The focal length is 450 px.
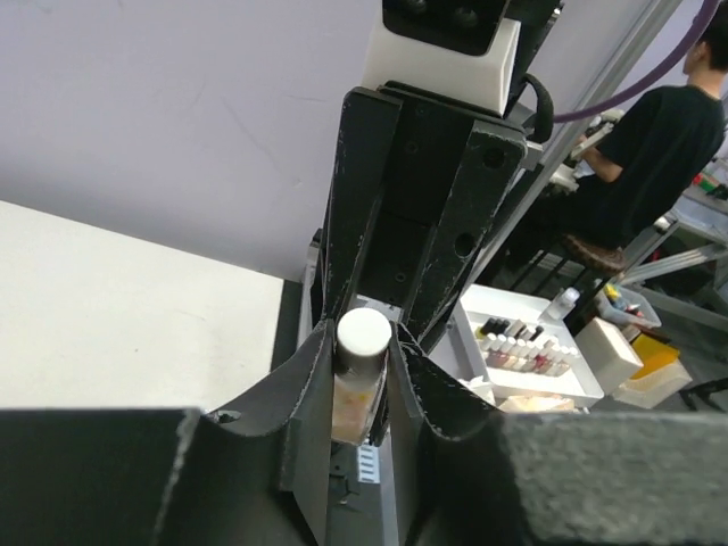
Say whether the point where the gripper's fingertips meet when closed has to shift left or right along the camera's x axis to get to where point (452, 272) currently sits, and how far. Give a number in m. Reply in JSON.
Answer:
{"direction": "right", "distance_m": 0.035}

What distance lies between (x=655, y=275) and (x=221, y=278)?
269.1cm

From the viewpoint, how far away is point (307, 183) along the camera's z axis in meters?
0.747

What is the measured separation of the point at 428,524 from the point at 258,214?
29.59 inches

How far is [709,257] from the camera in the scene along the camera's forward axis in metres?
2.481

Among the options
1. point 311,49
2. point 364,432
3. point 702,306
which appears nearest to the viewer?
point 364,432

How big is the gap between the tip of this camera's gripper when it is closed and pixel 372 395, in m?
0.021

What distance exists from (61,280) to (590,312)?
7.907 ft

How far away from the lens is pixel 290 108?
0.666m

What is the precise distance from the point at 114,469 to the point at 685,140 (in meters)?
1.937

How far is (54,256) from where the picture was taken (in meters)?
0.648

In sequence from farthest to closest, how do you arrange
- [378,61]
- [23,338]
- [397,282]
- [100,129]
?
[100,129]
[23,338]
[397,282]
[378,61]

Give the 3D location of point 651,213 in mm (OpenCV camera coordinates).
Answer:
(1122, -263, 1741)

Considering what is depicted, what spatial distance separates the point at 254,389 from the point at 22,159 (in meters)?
0.828

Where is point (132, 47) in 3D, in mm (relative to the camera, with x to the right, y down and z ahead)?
(-320, -318, 603)

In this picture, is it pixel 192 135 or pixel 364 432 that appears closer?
pixel 364 432

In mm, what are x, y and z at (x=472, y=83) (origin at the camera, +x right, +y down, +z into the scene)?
(42, -77, 174)

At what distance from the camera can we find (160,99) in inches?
25.55

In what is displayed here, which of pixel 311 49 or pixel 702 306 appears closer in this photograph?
pixel 311 49

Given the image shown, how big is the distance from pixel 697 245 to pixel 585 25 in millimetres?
2548

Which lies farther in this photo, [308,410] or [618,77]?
[618,77]

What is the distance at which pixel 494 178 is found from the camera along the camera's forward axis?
0.166 metres

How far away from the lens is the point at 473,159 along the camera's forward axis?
166mm

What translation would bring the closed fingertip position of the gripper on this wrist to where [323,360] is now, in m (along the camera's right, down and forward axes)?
(-0.010, 0.004, -0.029)

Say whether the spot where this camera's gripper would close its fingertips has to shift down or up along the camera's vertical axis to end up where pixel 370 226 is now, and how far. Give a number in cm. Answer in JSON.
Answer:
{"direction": "up", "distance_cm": 3.8}

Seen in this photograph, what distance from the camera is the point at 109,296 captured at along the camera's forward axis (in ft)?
2.092

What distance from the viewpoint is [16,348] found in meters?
0.534
